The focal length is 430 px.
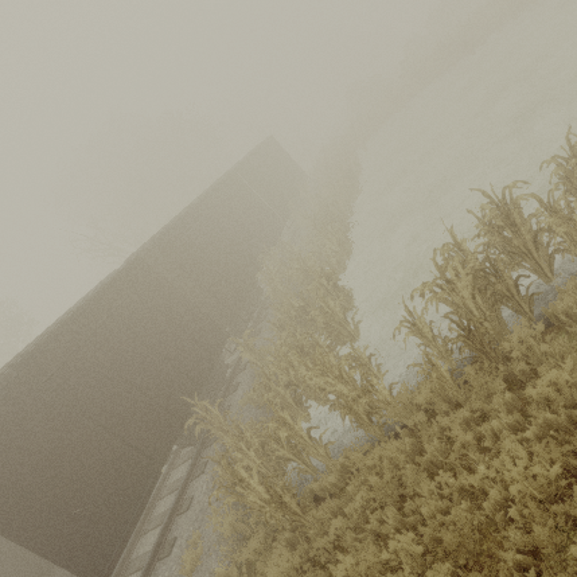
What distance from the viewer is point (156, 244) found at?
14.1 metres

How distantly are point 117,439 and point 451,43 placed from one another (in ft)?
107

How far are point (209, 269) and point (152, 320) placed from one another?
12.7ft

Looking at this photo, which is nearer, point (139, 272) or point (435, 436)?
point (435, 436)

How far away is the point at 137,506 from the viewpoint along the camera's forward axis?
8.49 m

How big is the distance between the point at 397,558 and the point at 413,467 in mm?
1292

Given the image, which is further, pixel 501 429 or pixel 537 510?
pixel 501 429

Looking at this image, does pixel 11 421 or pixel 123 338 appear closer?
pixel 11 421

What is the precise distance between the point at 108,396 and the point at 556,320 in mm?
8966

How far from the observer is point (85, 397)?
9251mm

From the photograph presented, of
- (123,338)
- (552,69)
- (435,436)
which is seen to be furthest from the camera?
(552,69)

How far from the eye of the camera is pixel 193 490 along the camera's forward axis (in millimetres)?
10222

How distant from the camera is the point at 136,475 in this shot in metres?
8.91

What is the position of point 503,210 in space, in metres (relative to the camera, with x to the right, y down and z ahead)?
(3.50, -1.24, 6.97)

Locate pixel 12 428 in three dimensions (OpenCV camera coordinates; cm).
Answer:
(-500, 258, 789)

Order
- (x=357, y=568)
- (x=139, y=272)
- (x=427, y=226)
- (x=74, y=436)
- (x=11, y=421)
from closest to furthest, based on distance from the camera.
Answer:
(x=357, y=568)
(x=11, y=421)
(x=74, y=436)
(x=139, y=272)
(x=427, y=226)

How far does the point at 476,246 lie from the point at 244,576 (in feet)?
22.9

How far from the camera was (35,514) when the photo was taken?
726cm

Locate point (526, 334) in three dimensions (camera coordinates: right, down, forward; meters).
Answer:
(3.39, 0.67, 5.92)

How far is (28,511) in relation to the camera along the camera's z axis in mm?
7218

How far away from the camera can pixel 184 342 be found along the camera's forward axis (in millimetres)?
12387

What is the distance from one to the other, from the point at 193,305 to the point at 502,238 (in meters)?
9.29
